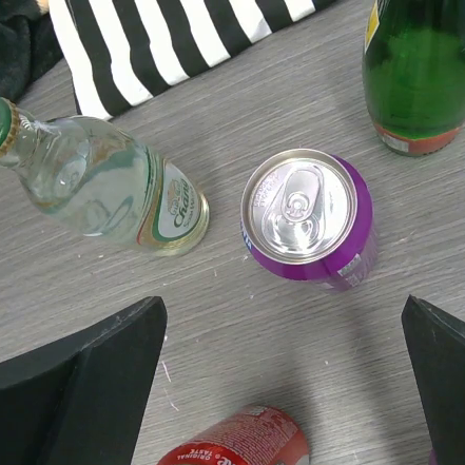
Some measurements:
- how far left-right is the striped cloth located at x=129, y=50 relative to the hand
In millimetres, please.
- Left by 134 mm.
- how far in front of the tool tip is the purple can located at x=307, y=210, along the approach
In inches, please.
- 2.1 in.
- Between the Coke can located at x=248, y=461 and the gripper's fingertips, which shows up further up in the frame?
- The gripper's fingertips.
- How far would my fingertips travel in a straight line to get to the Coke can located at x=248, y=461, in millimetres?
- 89 mm.
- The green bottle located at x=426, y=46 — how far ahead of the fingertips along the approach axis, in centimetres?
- 11.2 cm.
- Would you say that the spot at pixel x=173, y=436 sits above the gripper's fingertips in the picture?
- No.
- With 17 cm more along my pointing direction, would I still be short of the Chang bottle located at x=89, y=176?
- No.
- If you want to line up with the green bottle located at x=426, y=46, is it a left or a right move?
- Right.
